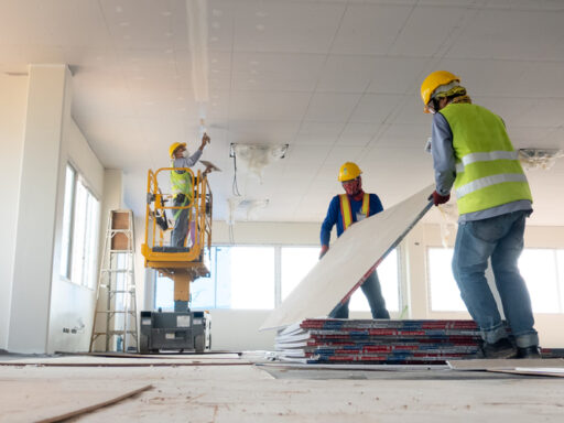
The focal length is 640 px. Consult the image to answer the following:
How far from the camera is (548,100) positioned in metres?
7.76

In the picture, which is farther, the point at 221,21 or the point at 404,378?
the point at 221,21

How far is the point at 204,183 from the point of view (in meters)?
8.47

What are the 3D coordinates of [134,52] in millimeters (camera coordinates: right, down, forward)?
(-1497, -1627, 6655)

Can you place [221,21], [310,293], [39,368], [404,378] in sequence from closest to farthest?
1. [404,378]
2. [39,368]
3. [310,293]
4. [221,21]

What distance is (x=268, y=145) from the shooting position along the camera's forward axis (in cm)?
976

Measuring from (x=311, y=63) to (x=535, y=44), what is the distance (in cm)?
230

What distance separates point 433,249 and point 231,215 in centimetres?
559

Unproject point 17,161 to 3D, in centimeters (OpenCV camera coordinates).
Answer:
(-290, -55, 724)

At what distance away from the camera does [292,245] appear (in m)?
15.7

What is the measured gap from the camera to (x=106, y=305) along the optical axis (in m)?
11.1

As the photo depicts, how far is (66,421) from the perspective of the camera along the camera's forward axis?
1145 millimetres

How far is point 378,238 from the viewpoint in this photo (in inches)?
154

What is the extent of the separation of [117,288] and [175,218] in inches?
163

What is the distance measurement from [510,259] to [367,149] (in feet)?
21.8

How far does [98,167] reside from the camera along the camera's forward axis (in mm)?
10965

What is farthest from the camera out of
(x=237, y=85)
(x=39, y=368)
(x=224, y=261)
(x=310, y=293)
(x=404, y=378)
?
(x=224, y=261)

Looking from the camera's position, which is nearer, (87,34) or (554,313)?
(87,34)

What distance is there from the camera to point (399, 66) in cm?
685

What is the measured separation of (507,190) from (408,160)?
731cm

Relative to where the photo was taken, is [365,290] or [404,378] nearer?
[404,378]

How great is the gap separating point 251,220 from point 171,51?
923cm

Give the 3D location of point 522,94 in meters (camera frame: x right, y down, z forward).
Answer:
(2.91, -1.42, 7.55)
